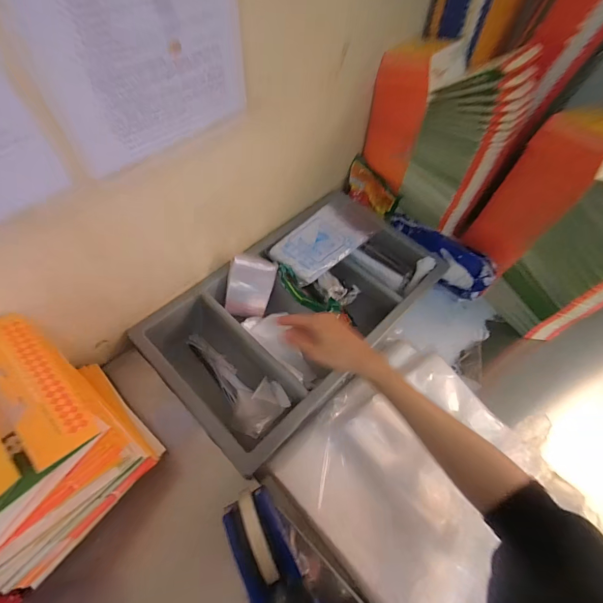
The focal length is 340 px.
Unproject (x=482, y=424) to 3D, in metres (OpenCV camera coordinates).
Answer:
(0.272, 0.185, 0.518)

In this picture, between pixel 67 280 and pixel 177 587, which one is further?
pixel 177 587

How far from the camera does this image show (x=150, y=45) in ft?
1.034

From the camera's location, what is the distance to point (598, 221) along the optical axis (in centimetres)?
47.5

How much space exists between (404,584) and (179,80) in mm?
645

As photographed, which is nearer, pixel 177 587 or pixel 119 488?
pixel 119 488

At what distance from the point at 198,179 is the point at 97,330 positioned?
0.848ft

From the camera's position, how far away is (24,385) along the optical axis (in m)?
0.327

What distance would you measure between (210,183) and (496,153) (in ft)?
1.518

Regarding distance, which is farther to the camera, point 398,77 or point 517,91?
point 398,77

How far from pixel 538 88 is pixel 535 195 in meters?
0.175

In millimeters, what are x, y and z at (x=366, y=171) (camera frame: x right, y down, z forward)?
(134, -269, 713)

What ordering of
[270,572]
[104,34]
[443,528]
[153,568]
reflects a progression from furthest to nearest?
1. [153,568]
2. [443,528]
3. [270,572]
4. [104,34]

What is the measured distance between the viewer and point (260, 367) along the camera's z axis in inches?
21.55

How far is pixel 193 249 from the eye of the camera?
0.535 metres

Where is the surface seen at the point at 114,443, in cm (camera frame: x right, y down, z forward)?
(-19.3, 14.7, 35.6)

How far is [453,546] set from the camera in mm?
445

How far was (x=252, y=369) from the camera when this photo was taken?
56.0 cm

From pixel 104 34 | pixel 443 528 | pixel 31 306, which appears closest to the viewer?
pixel 104 34

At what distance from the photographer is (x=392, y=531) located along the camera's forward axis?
46.7cm

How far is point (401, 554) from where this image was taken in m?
0.454

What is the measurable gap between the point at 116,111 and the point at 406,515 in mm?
589

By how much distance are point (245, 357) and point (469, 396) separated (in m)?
0.353
